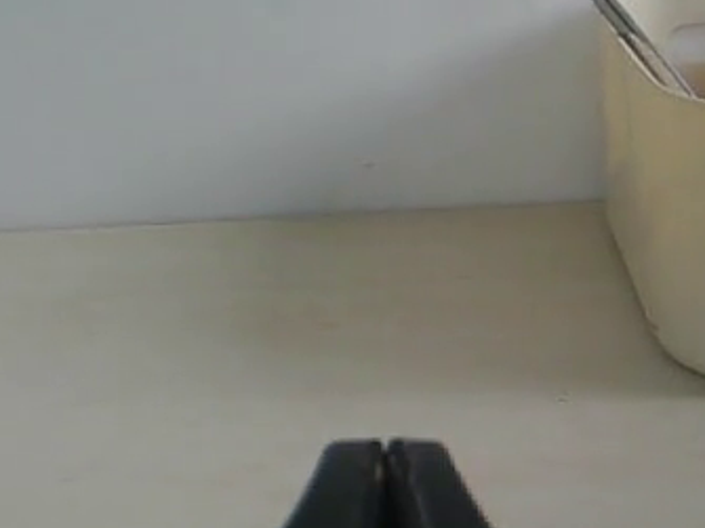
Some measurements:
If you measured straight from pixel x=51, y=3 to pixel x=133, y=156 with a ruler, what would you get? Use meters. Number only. 0.105
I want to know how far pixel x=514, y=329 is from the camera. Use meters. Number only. 0.538
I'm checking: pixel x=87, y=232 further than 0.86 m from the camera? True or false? False
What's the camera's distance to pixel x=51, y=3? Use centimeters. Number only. 61.1
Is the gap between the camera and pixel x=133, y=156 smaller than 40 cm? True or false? False
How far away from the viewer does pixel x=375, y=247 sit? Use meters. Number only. 0.635
